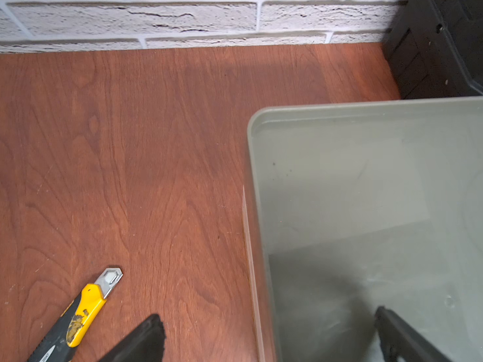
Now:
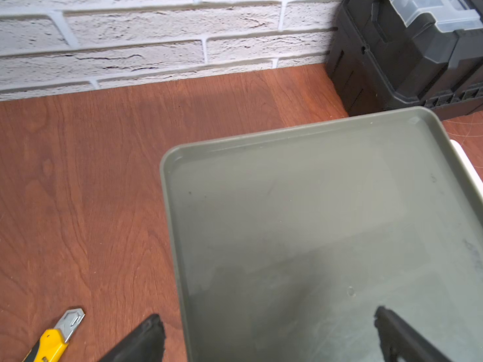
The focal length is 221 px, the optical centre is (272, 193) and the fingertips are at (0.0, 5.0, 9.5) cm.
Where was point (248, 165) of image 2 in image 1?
[337, 141]
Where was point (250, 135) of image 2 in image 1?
[344, 105]
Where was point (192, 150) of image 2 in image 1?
[280, 115]
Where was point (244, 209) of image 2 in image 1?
[332, 191]
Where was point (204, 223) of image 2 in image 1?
[288, 201]
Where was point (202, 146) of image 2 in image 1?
[291, 112]
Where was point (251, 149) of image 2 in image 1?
[342, 123]
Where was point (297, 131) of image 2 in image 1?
[395, 107]
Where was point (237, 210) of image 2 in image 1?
[324, 191]
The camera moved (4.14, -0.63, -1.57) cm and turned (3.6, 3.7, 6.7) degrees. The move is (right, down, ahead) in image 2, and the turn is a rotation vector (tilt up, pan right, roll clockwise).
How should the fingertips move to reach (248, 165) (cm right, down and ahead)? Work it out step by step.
Same point in image 1: (337, 141)
Lens distortion: small
Without the rotation = (337, 141) rotated by (-3.6, -3.7, -6.7) degrees = (316, 150)
Shift in x = 316 - 248 = 68 px
Pixels from centre = 316 - 272 = 44 px
Depth = (focal length * move right - pixels from centre * move ahead) / shift = (221 * 4.14 - 44 * (-1.57)) / 68 = (914.94 - (-69.08)) / 68 = 984.02 / 68 = 14.5 cm
Right of the camera = (x - centre x) * depth / focal length = (248 - 272) * 14.5 / 221 = -1.6 cm
Down from the camera = (y - centre y) * depth / focal length = (165 - 193) * 14.5 / 221 = -1.8 cm
Offset = (right, down, depth) - fingertips = (-1.6, -1.8, 14.5) - (0.0, 5.0, 9.5) = (-1.6, -6.8, 5.0) cm
Between the fingers? no
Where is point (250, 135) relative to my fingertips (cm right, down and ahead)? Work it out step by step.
Same point in image 1: (344, 105)
Lens distortion: small
Without the rotation = (344, 105) rotated by (-3.6, -3.7, -6.7) degrees = (318, 115)
Shift in x = 318 - 250 = 68 px
Pixels from centre = 318 - 272 = 46 px
Depth = (focal length * move right - pixels from centre * move ahead) / shift = (221 * 4.14 - 46 * (-1.57)) / 68 = (914.94 - (-72.22)) / 68 = 987.16 / 68 = 14.5 cm
Right of the camera: about -1.5 cm
Down from the camera: about -3.6 cm
Offset = (right, down, depth) - fingertips = (-1.5, -3.6, 14.5) - (0.0, 5.0, 9.5) = (-1.5, -8.6, 5.0) cm
Between the fingers? no
